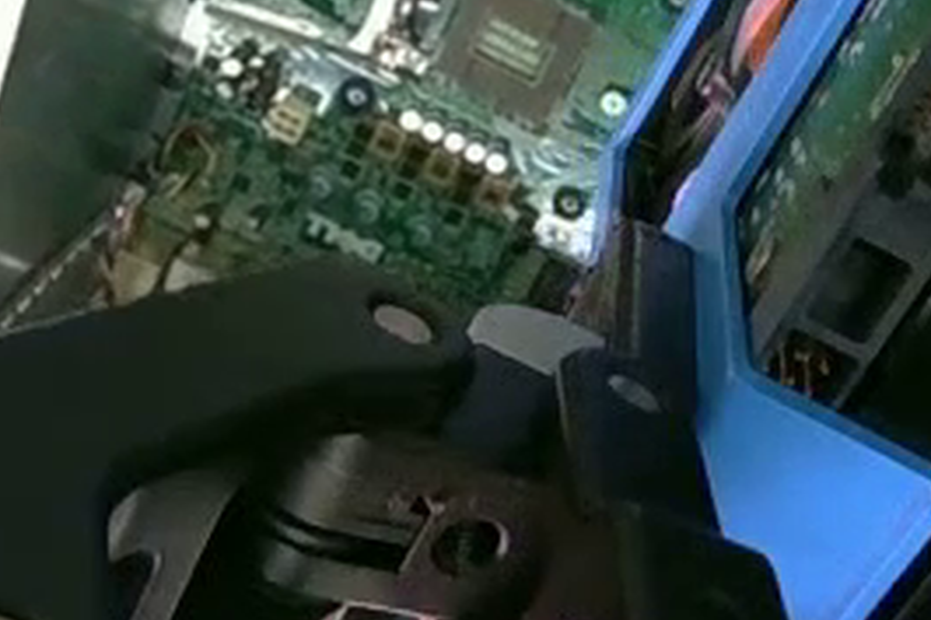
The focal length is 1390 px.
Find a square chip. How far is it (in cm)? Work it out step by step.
Location: (516, 47)
Edges: (453, 12), (571, 81)
Size in pixels = √((571 − 453)² + (81 − 12)²) = 137 px
Actual size ≈ 4.1 cm
Distance = focal length × actual size / size in pixels = 1390 × 4.1 / 137 = 41.6 cm
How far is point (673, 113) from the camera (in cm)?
21.4
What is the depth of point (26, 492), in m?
0.08
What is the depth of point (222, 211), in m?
0.46
